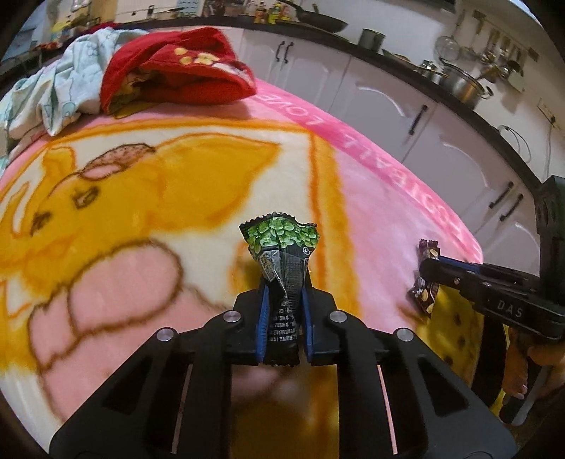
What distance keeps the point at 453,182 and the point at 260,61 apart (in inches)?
46.44

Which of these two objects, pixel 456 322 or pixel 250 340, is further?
pixel 456 322

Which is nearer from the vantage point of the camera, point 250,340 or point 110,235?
point 250,340

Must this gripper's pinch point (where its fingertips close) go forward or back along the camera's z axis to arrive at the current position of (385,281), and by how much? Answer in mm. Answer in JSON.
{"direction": "forward", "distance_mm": 25}

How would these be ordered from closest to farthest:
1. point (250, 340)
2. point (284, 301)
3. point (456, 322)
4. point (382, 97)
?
point (250, 340) < point (284, 301) < point (456, 322) < point (382, 97)

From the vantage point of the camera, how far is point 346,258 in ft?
0.526

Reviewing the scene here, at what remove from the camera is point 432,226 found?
226 mm

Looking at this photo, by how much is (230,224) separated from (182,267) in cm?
4.7

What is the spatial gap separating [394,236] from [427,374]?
0.162 metres

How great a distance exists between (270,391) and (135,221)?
0.458ft

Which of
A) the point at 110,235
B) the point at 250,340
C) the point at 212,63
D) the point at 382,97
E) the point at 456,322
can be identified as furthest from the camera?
the point at 382,97

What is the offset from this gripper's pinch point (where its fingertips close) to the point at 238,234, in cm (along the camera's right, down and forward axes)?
(-3.0, -2.8, 1.8)

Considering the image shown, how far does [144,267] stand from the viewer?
113mm

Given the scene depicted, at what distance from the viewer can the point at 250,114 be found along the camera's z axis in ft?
0.906

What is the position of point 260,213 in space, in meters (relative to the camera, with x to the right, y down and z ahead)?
(-0.017, -0.009, 0.166)

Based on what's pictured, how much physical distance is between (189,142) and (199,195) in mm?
82

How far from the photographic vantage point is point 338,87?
772 mm

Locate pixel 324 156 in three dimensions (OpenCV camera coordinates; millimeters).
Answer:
(50, -82, 249)

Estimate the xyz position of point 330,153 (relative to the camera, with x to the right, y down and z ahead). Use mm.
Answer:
(60, -89, 257)

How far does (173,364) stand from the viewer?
0.183 ft

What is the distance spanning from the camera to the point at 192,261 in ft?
0.414

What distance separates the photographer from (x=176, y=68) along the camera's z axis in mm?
188

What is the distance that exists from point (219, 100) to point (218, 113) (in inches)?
0.72

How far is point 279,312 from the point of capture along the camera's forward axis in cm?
9.3

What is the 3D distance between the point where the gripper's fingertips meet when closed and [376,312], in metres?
0.073

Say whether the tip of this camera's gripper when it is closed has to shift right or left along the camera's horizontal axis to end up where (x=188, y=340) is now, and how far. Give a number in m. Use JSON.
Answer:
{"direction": "left", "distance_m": 0.035}

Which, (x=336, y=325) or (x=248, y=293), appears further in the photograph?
(x=248, y=293)
